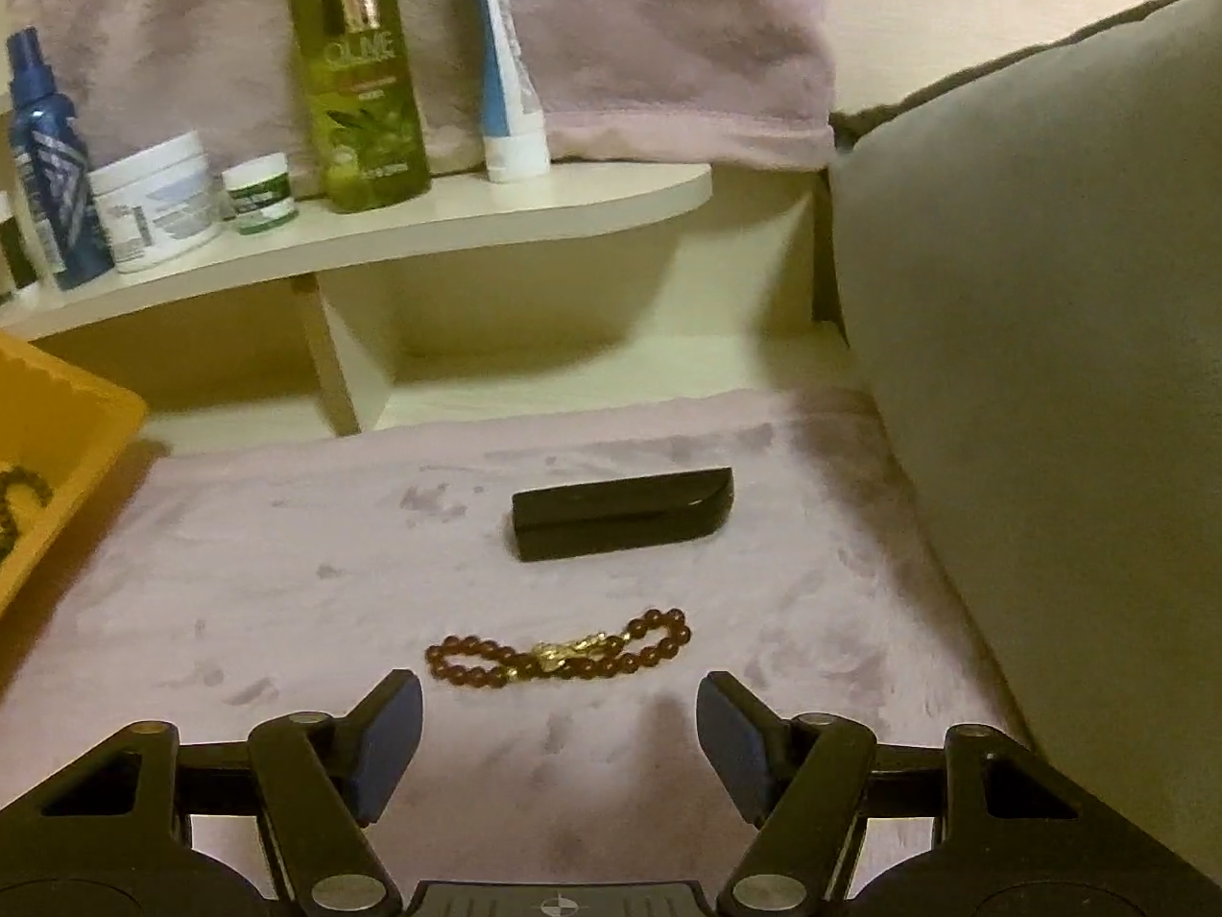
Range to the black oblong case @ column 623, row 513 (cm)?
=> 22.9
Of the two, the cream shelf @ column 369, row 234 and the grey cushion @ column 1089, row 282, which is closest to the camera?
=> grey cushion
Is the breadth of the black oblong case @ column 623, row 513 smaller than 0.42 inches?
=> No
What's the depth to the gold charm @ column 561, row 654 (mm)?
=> 206
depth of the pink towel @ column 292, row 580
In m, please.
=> 0.246
